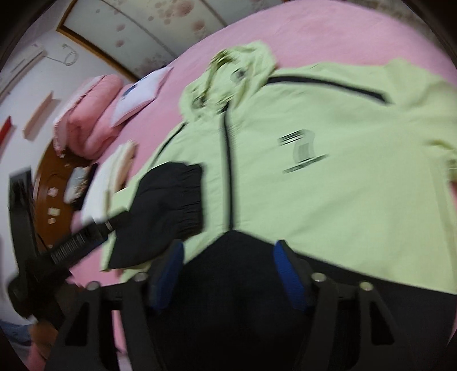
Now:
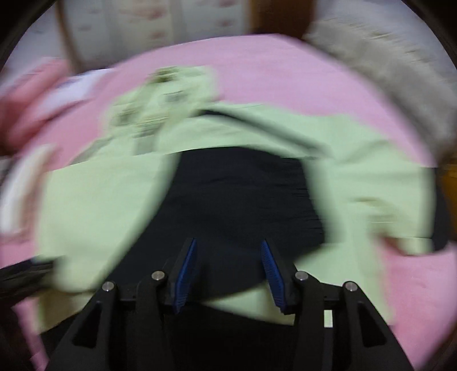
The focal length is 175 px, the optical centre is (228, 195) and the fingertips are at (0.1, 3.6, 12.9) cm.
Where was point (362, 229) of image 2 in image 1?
[443, 176]
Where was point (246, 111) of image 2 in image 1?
[310, 71]
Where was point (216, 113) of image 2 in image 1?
[282, 79]
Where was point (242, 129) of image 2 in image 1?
[312, 87]
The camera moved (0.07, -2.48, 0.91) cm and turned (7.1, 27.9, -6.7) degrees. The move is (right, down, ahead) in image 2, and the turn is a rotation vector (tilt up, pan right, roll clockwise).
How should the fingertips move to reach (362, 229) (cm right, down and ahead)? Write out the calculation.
Match in image 1: (443, 176)
Lens distortion: too large to triangulate
Depth by eye ≈ 16.4 cm
Right of the camera ≈ 16.2 cm
Down from the camera ≈ 4.2 cm
From the fingertips = (right, down, depth) − fingertips = (16.2, 4.2, 16.4) − (0.1, 3.6, 12.9) = (16.1, 0.6, 3.5) cm
Between the fingers? no
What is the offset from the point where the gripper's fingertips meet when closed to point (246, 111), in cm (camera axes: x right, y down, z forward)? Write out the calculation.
Match in image 1: (310, 71)
Lens distortion: too large to triangulate
Depth by eye ≈ 27.7 cm
Right of the camera ≈ 3.1 cm
Down from the camera ≈ -14.4 cm
From the fingertips = (right, down, depth) − fingertips = (3.1, -14.4, 27.7) − (0.1, 3.6, 12.9) = (3.0, -18.0, 14.8) cm
Between the fingers? no
